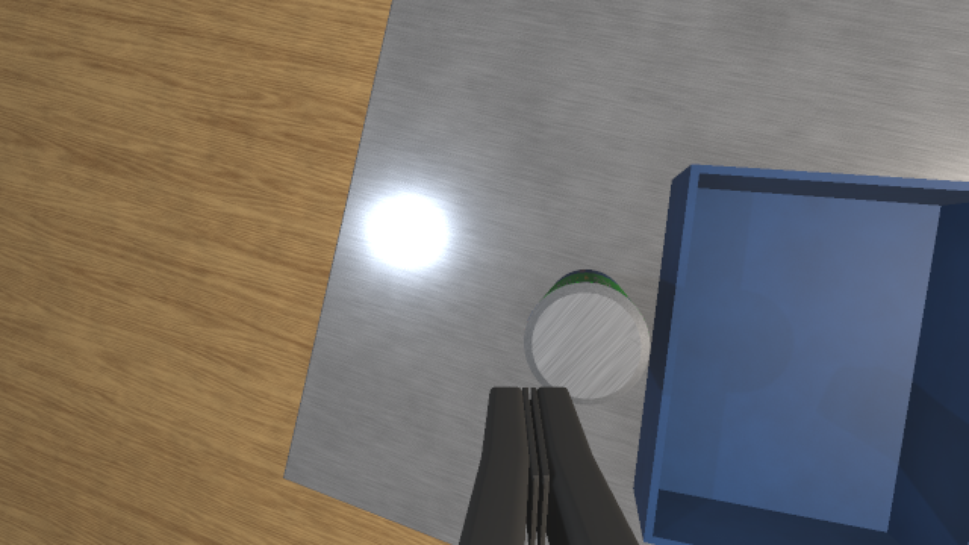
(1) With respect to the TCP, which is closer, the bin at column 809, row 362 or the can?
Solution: the can
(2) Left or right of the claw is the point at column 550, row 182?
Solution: right
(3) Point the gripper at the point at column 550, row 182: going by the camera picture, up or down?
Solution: up
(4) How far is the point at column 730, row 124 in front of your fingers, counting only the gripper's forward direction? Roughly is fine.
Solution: around 22 centimeters
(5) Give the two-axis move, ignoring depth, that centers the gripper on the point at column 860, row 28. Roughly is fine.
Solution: right: 21 centimeters, up: 11 centimeters
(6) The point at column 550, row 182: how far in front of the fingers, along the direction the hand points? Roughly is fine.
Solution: around 23 centimeters
